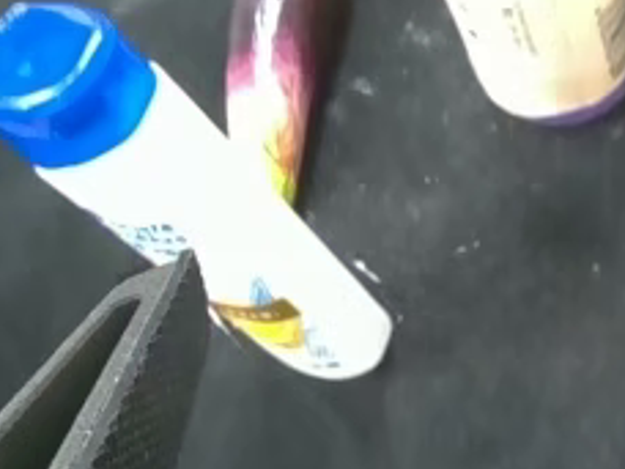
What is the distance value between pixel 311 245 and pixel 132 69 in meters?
0.090

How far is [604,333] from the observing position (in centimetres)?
29.5

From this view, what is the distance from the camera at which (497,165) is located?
13.92 inches

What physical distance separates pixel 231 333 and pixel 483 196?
0.117 metres

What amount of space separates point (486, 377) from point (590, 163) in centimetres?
9.3

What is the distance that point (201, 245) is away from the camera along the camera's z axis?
264 mm

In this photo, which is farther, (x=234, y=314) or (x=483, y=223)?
(x=483, y=223)

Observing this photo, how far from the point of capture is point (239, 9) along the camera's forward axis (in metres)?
0.418

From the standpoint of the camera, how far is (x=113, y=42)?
0.222 meters

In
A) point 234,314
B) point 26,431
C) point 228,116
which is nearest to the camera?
point 26,431

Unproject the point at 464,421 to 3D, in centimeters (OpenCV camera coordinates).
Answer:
(5.3, 6.5, 30.4)

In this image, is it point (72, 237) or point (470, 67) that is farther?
point (72, 237)

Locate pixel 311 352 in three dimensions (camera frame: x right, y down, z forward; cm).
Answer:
(0.0, 4.2, 31.9)

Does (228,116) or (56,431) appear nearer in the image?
(56,431)

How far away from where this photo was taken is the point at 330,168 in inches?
15.52

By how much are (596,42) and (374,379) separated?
0.479ft

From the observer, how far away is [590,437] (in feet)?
0.917

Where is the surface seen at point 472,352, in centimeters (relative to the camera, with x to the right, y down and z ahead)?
(5.8, 4.2, 31.6)

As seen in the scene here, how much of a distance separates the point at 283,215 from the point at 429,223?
0.304 feet

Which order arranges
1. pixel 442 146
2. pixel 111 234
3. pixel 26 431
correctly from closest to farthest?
pixel 26 431
pixel 442 146
pixel 111 234

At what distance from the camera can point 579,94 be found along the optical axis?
33.0 cm

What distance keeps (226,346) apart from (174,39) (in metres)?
0.188

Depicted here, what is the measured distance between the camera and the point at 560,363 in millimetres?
298
